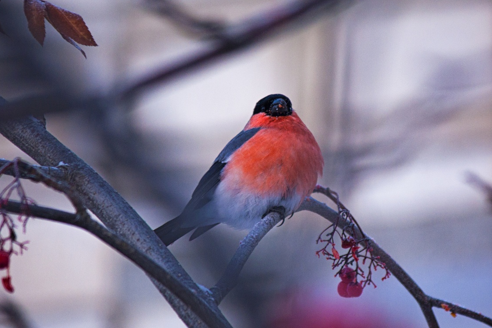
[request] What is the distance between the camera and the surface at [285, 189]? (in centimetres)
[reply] 53.7
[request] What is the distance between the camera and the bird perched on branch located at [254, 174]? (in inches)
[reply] 21.9
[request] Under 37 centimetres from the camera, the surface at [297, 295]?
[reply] Nope.
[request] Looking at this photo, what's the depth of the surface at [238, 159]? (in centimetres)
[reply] 56.7
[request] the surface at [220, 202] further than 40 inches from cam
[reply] Nope.
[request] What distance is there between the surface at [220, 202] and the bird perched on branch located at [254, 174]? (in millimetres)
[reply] 35
